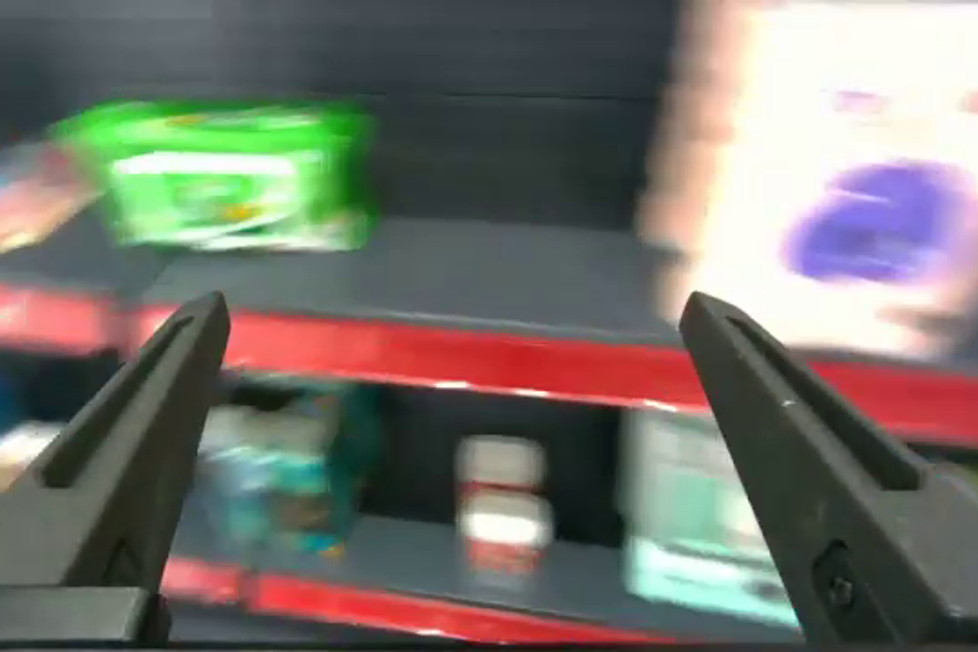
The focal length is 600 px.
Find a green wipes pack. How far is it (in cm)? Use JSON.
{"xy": [227, 174], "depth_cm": 42.5}
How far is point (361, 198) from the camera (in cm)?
47.5
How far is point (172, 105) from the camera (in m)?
0.451
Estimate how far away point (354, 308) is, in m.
0.411
